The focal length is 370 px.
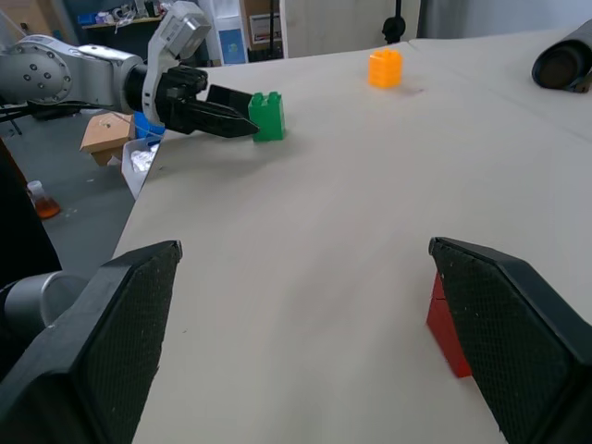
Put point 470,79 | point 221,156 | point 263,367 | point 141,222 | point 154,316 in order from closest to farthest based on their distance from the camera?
1. point 154,316
2. point 263,367
3. point 141,222
4. point 221,156
5. point 470,79

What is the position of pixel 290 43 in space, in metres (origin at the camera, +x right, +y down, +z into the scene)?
(0.000, -0.502, 1.031)

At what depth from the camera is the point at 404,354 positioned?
0.555 ft

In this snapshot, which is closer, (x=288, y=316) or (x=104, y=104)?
(x=288, y=316)

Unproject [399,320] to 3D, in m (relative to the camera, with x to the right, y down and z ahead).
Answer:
(0.055, 0.051, 0.185)

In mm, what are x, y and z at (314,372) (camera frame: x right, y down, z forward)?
(11, 70, 167)

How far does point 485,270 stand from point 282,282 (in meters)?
0.15

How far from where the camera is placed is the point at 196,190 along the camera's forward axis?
31.5 cm

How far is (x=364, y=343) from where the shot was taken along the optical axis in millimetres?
176

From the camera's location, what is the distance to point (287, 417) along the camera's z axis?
15.1 centimetres

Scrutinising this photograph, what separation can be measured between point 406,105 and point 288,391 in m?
0.36

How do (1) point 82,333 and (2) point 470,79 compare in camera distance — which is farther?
(2) point 470,79

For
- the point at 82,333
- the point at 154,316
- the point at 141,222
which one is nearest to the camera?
the point at 82,333

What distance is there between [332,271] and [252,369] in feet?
0.25

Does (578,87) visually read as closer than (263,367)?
No

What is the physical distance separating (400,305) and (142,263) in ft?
0.49

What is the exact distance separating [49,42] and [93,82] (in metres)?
0.05

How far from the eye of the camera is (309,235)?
0.25 m

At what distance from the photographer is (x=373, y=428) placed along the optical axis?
0.14m

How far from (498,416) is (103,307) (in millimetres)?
79

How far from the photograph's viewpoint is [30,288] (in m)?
0.33

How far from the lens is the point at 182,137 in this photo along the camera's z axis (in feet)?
1.34

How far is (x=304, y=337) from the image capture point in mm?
183
